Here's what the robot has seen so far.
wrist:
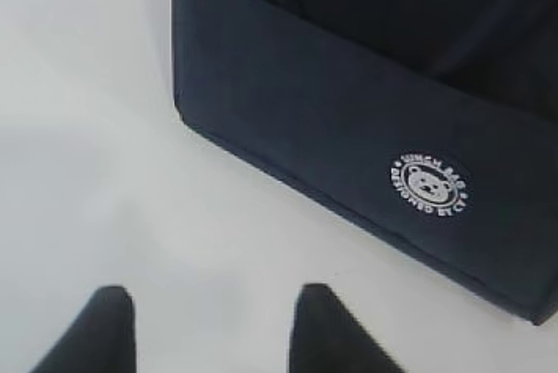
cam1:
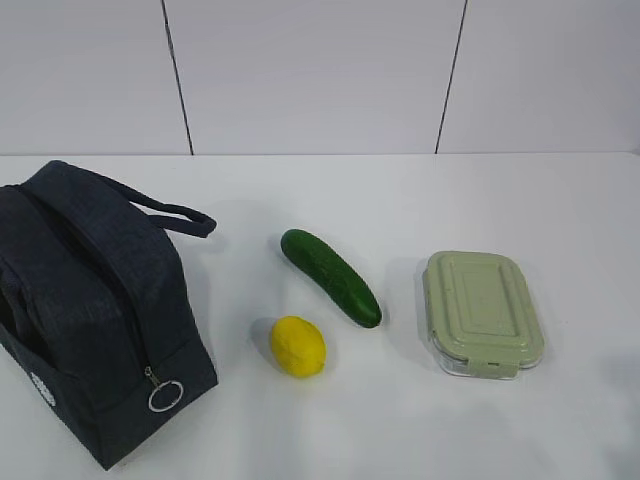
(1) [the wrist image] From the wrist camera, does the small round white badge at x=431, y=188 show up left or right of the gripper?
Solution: right
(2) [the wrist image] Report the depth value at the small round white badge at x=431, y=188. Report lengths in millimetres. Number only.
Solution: 328
